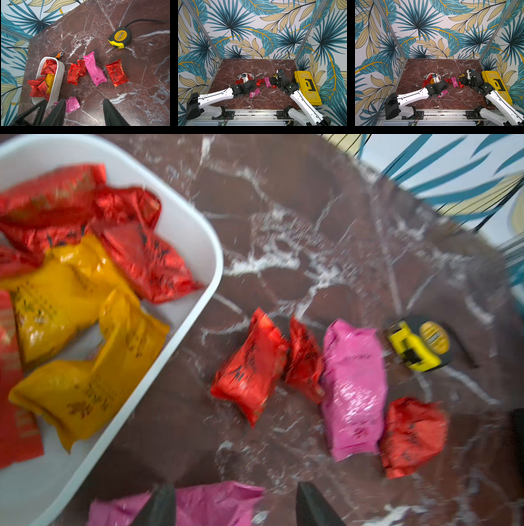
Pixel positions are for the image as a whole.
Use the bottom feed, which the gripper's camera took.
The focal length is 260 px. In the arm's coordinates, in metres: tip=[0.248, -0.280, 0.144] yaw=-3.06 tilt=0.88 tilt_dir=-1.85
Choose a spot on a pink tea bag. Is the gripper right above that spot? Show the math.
Pink tea bag: at (210, 521)
Going straight down, the gripper lands at: (170, 466)
Error right in the picture ≈ 0.020 m
Error up in the picture ≈ -0.029 m
Picture right, in the arm's axes = (cos(yaw), sin(yaw)) = (cos(-3.06), sin(-3.06)) = (-0.997, -0.082)
Picture up, in the arm's axes = (-sin(yaw), cos(yaw)) = (0.082, -0.997)
Move = error right * picture right + error up * picture up = 0.020 * (-0.997, -0.082) + (-0.029) * (0.082, -0.997) = (-0.022, 0.027) m
New position = tip + move = (0.248, -0.280) + (-0.022, 0.027) = (0.226, -0.253) m
Length of the move = sqrt((-0.022)^2 + 0.027^2) = 0.035 m
Lined up (within 0.02 m)? 0.035 >= 0.02, so no
